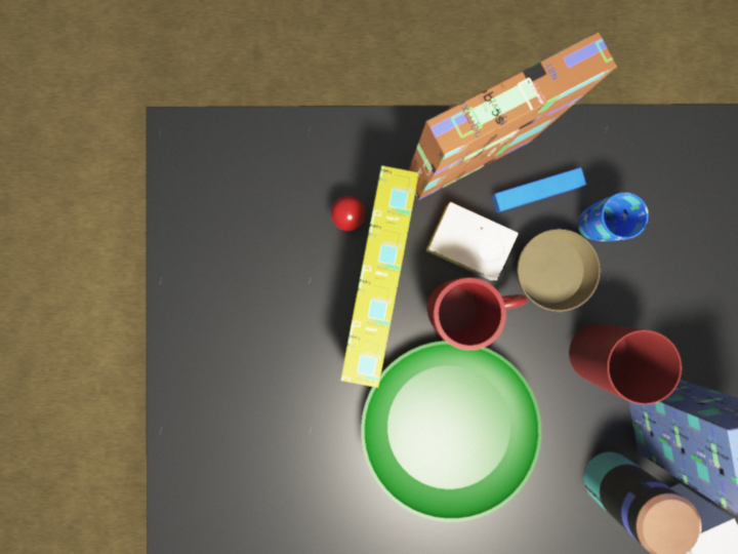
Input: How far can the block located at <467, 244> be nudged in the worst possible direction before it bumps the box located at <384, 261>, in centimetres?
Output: 3.4
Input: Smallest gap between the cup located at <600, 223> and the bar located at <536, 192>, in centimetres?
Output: 2.7
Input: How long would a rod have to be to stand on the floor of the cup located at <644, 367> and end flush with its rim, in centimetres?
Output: 9.5
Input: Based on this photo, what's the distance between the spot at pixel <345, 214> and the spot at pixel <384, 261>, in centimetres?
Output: 9.1
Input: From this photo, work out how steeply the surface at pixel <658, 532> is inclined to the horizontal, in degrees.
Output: 0
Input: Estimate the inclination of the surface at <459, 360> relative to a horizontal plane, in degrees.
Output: 19
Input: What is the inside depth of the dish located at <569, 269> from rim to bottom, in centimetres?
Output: 2.4
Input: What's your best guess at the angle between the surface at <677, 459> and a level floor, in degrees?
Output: 90
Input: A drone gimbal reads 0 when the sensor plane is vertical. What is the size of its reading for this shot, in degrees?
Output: 89
